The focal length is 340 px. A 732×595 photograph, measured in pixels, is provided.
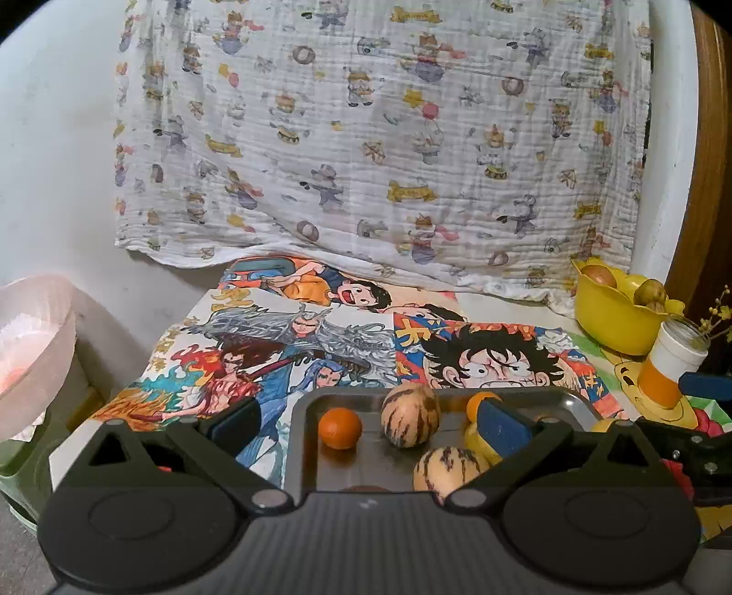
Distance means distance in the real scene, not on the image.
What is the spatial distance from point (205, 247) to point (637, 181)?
0.791 m

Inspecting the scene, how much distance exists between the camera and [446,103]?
412 mm

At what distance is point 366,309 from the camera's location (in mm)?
466

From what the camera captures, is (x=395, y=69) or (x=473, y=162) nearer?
(x=395, y=69)

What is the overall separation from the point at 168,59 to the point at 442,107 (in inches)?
19.14

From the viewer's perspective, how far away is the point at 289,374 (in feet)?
1.021

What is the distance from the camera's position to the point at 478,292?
54.8 centimetres

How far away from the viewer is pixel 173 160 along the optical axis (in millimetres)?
467

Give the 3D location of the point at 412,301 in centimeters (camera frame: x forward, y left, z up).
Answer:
(50.1, -6.3, 2.3)

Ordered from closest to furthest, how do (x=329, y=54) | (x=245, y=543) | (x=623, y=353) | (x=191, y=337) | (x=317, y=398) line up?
(x=245, y=543)
(x=317, y=398)
(x=191, y=337)
(x=329, y=54)
(x=623, y=353)

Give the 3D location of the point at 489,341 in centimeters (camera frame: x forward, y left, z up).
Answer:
(42.4, -15.6, -3.1)

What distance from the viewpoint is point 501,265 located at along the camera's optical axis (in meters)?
0.532

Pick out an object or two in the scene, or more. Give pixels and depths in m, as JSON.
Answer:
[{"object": "tray", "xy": [578, 404], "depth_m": 0.310}]

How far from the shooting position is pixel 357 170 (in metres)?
0.459

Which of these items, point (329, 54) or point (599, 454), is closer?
point (599, 454)

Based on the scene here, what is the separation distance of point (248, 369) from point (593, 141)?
593mm

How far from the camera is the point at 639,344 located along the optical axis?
0.387 m

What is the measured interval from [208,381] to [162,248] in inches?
15.63
